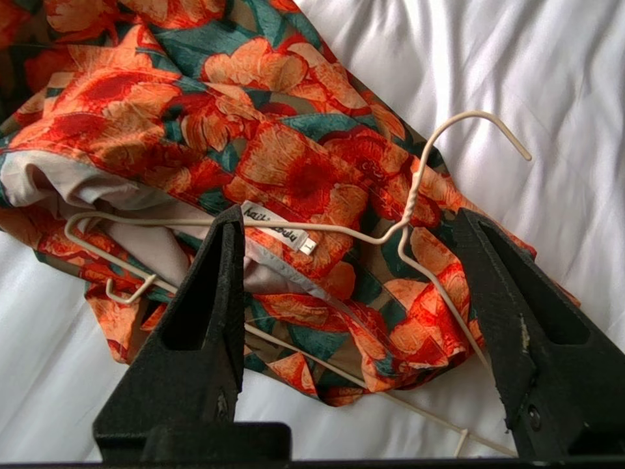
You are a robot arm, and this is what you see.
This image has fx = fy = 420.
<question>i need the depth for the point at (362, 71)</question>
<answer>0.339 metres.</answer>
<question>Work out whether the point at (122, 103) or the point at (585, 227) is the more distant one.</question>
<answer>The point at (585, 227).</answer>
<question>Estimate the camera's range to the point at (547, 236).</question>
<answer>0.347 metres.</answer>
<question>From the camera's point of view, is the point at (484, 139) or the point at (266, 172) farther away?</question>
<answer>The point at (484, 139).</answer>
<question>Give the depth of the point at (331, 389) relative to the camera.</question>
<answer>0.320 metres.</answer>
